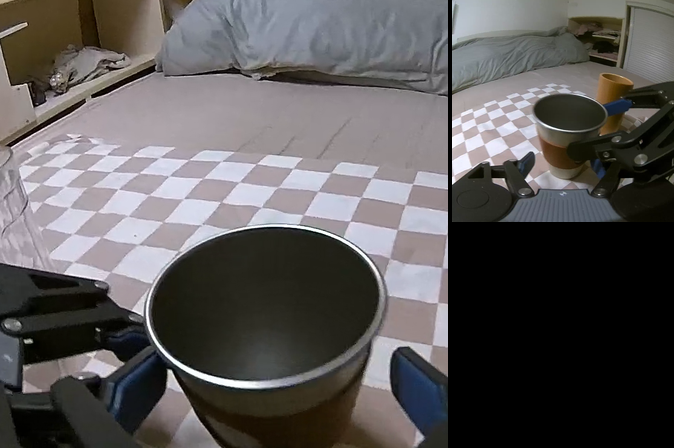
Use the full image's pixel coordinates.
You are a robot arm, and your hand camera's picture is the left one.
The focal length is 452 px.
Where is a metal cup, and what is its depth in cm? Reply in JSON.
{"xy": [267, 343], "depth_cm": 17.7}
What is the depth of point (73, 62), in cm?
94.5
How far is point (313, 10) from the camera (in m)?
0.923
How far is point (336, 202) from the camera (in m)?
0.397
